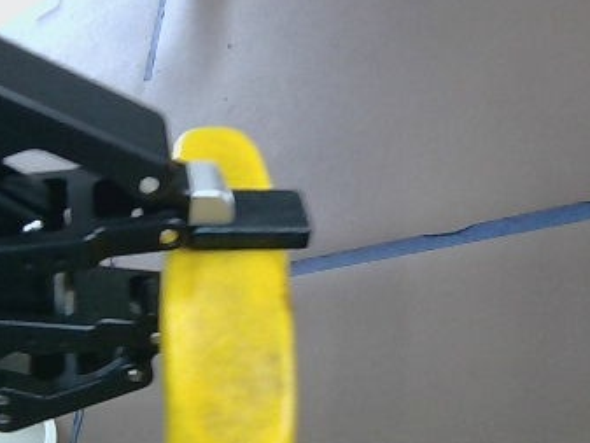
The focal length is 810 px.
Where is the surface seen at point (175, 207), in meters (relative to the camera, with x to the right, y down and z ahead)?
(-0.035, -0.004, 0.238)

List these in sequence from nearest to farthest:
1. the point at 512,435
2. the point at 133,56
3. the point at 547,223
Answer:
the point at 512,435 < the point at 547,223 < the point at 133,56

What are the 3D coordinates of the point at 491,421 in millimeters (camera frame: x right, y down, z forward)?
(92, 93, 375)

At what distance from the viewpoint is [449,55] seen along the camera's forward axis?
1.590 feet

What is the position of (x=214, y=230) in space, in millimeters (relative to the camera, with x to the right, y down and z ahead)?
(-24, 3, 240)

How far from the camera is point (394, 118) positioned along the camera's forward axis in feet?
1.617

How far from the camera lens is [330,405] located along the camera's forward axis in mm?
439

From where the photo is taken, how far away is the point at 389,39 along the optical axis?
0.523 meters

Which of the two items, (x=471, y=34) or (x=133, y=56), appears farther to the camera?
(x=133, y=56)

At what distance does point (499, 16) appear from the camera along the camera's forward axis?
471 millimetres

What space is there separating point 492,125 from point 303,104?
0.152 metres

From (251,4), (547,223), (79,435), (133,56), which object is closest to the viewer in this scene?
(547,223)

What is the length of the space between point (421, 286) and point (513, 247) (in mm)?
54

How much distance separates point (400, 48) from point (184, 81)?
0.704ft

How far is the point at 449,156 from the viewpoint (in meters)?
0.454

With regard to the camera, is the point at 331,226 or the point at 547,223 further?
the point at 331,226

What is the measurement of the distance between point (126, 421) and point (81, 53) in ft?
1.350

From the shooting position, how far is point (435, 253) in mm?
434

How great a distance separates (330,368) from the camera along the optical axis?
1.473 ft

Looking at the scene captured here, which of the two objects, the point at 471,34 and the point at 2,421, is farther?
the point at 471,34

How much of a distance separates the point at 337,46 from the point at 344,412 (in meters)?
0.252

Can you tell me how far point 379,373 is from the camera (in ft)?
1.397
